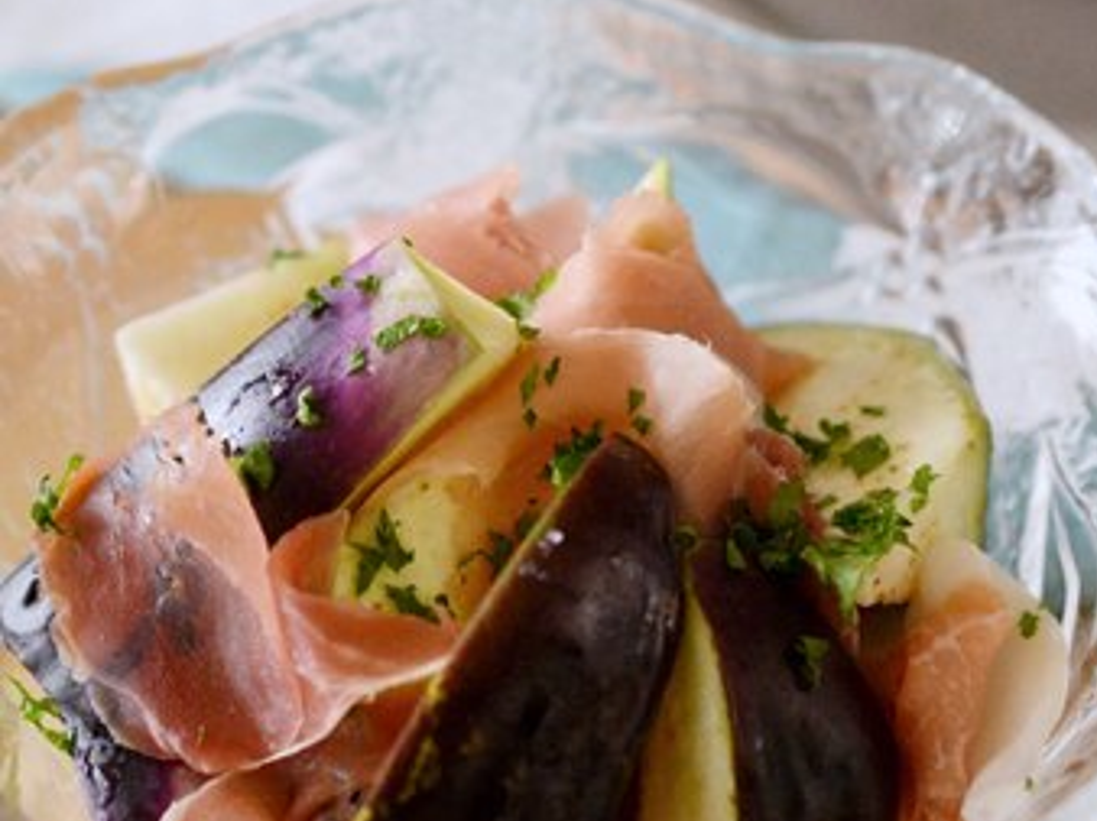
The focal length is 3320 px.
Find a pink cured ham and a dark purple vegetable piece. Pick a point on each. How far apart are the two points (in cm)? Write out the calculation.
Pink cured ham: pixel (212, 611), depth ≈ 37.1 cm
Dark purple vegetable piece: pixel (520, 731), depth ≈ 34.4 cm
Gap across the image ≈ 3.8 cm
Depth gap = 37.1 - 34.4 = 2.7 cm
Straight-line distance = √(gap across the image² + depth gap²) = √(3.8² + 2.7²) = 4.7 cm
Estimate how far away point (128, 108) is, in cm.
45.5
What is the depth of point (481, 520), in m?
0.372
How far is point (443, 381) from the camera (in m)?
0.370
